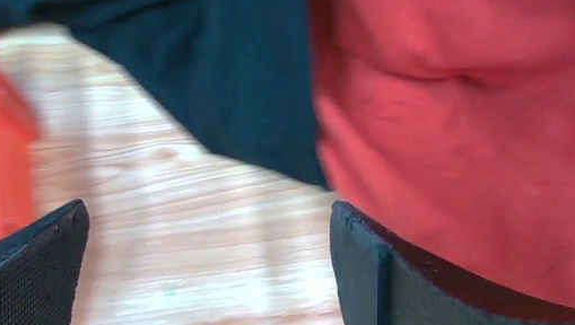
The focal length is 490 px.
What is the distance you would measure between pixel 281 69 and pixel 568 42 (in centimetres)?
13.5

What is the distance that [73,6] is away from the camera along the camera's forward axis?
309mm

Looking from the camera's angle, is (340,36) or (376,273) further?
(340,36)

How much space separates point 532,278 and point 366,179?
0.243 ft

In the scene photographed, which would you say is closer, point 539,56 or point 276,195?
point 539,56

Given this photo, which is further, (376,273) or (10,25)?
(10,25)

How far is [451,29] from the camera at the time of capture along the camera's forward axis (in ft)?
0.86

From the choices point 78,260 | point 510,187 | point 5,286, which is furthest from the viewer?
point 510,187

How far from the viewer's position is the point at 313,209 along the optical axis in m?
0.31

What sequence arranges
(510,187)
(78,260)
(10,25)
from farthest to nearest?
(10,25), (510,187), (78,260)

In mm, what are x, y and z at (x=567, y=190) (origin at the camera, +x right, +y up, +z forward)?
(125, -12, 234)

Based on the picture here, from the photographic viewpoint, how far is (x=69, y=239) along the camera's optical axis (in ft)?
0.40

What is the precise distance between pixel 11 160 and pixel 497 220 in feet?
0.83

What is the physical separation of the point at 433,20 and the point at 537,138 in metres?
0.09

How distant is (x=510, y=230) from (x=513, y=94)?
0.11m

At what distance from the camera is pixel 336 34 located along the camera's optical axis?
0.29m

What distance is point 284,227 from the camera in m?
0.30

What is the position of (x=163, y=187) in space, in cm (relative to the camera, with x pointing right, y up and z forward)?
(-8.1, -1.6, 30.8)

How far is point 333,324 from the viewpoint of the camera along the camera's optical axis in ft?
0.94

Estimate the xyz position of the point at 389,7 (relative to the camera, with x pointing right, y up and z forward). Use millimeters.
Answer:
(50, 79, 251)

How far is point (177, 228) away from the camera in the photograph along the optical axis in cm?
29.9

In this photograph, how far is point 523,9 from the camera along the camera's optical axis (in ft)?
0.78

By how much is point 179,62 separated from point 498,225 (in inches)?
8.43
